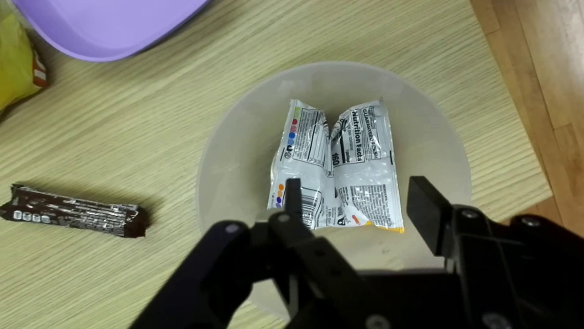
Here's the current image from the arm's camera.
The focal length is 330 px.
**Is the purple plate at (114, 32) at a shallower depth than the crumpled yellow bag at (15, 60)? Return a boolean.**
false

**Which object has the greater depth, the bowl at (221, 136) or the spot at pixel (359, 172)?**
the spot at pixel (359, 172)

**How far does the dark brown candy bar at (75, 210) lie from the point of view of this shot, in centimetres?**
30.9 centimetres

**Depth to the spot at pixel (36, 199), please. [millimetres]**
309 millimetres

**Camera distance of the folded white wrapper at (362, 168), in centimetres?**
28.9 centimetres

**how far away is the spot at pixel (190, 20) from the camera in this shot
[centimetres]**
30.3 centimetres

